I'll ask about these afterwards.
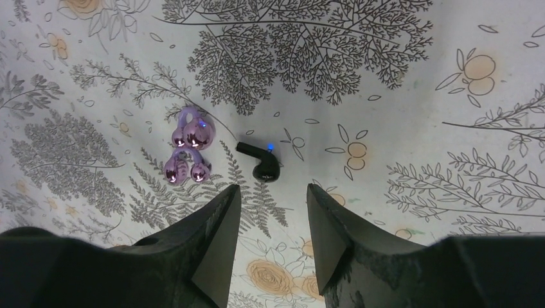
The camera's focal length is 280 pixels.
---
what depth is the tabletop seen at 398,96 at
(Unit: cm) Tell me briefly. The tabletop seen at 398,96 sits 12.5 centimetres from the camera.
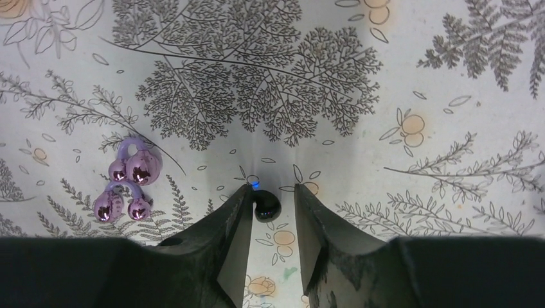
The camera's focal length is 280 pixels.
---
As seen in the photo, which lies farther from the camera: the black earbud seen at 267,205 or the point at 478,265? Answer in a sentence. Ranking the black earbud seen at 267,205 and the point at 478,265 by depth, the farther comes out as the black earbud seen at 267,205.
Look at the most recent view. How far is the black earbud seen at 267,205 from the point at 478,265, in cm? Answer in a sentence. The distance of the black earbud seen at 267,205 from the point at 478,265 is about 12.9 centimetres.
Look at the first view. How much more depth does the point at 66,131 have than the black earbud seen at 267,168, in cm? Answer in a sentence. Behind the black earbud seen at 267,168, at a greater camera distance, sits the point at 66,131, by 6.8 centimetres.
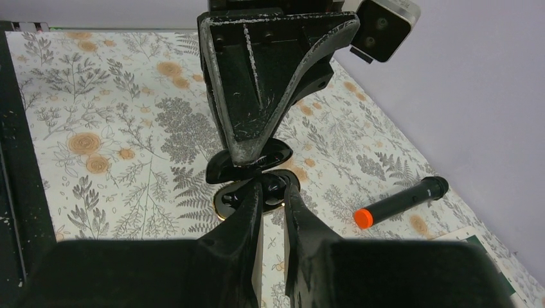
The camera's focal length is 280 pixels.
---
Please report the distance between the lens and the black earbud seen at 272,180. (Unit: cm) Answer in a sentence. Measured from the camera, the black earbud seen at 272,180 is 14.9 centimetres away.
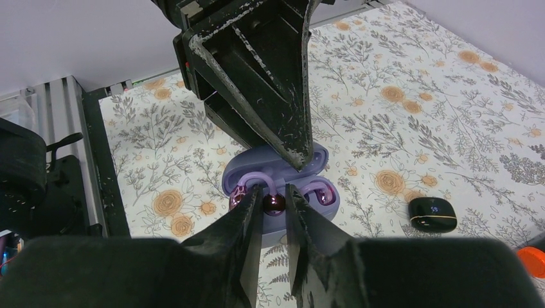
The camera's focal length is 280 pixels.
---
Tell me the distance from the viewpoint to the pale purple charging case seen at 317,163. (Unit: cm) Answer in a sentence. The camera is separated from the pale purple charging case seen at 317,163 by 15.8 centimetres.
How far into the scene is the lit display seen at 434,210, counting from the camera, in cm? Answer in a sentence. Measured from the camera, the lit display seen at 434,210 is 33.4 centimetres away.
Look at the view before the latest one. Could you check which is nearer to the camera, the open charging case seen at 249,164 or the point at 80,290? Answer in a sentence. Of the open charging case seen at 249,164 and the point at 80,290, nearest the camera position is the point at 80,290.
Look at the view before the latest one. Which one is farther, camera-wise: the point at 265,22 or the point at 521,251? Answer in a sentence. Of the point at 265,22 and the point at 521,251, the one with the larger depth is the point at 521,251.
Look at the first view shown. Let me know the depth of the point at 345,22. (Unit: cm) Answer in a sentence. The z-distance from the camera to the point at 345,22 is 11.9 centimetres.
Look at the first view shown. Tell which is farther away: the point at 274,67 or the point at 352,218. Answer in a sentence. When the point at 274,67 and the point at 352,218 are compared by camera distance, the farther is the point at 274,67.
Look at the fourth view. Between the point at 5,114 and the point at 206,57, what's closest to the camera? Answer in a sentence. Looking at the point at 5,114 and the point at 206,57, the camera sits closer to the point at 206,57.
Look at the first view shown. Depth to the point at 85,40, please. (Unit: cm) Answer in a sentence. The distance between the lens and the point at 85,40 is 17.7 centimetres.
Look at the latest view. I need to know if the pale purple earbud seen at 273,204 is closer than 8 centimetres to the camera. No.
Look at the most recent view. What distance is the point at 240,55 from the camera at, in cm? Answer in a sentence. The camera is separated from the point at 240,55 by 14.8 centimetres.
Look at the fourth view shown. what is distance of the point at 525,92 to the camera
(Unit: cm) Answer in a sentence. In camera coordinates, the point at 525,92 has a depth of 48.0 centimetres.
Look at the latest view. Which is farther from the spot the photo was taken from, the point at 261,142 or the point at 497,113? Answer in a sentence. Of the pair the point at 261,142 and the point at 497,113, the one farther out is the point at 497,113.
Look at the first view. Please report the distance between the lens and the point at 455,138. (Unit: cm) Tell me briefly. The depth at the point at 455,138 is 12.5 centimetres.
